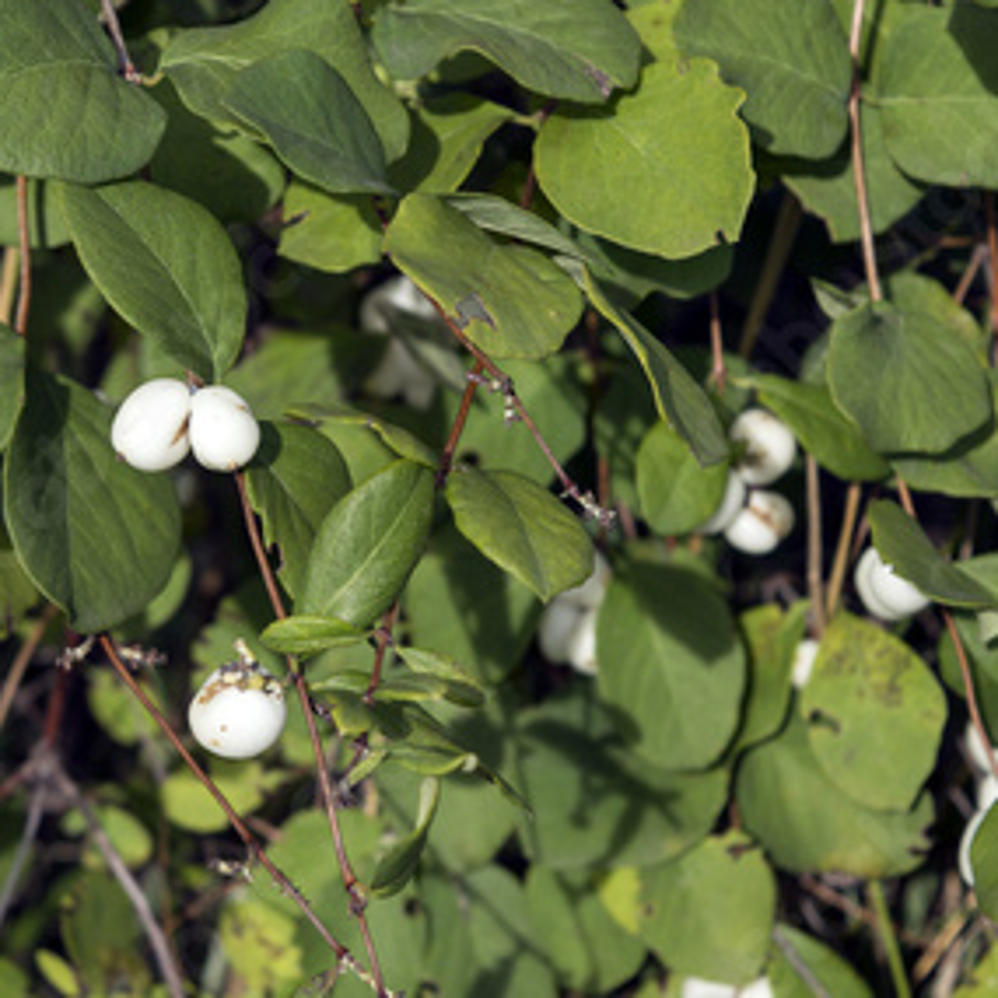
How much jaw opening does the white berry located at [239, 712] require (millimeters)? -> 13 mm
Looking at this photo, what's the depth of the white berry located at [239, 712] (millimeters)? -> 300 mm
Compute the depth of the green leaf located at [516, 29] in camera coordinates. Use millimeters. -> 325 mm
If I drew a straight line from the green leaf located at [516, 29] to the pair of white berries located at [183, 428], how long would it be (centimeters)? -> 7.6 cm
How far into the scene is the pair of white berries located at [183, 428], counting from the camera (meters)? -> 0.309 m
